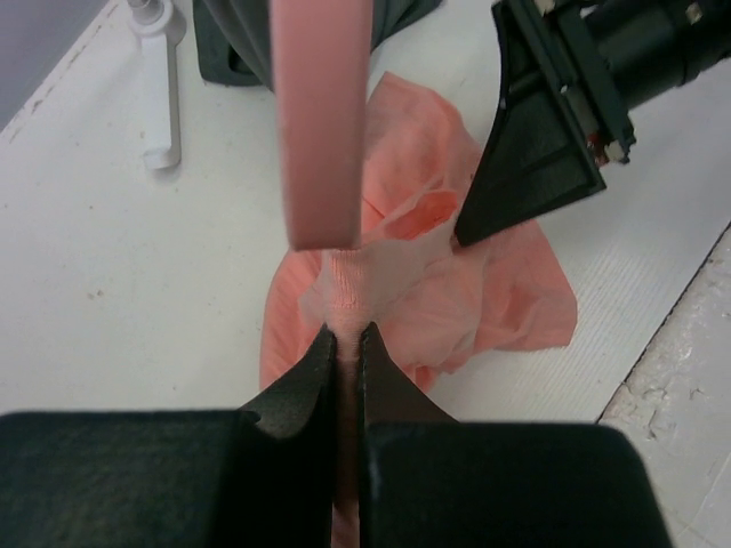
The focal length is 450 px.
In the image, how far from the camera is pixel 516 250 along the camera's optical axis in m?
0.395

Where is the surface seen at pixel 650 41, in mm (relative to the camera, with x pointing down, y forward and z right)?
(-111, 207, 131)

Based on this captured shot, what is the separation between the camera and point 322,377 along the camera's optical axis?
97 millimetres

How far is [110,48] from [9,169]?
0.601ft

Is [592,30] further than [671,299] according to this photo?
No

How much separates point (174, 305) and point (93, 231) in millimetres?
133

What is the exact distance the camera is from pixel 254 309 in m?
0.435

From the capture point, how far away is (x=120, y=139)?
1.627 ft

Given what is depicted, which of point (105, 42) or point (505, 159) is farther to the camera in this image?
point (105, 42)

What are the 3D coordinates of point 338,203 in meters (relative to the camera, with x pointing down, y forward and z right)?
(-0.015, 0.090, -0.007)

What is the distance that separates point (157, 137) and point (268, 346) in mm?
254

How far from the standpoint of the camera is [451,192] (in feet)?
1.263

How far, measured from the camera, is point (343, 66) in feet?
0.243

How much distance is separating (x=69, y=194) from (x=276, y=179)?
0.799ft

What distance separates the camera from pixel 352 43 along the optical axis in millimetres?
72

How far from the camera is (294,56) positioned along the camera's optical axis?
0.072 meters

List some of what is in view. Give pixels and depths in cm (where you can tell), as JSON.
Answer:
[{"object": "hanger", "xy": [323, 114]}, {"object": "t-shirt", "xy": [491, 287], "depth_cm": 38.9}]

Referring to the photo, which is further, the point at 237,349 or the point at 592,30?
the point at 237,349
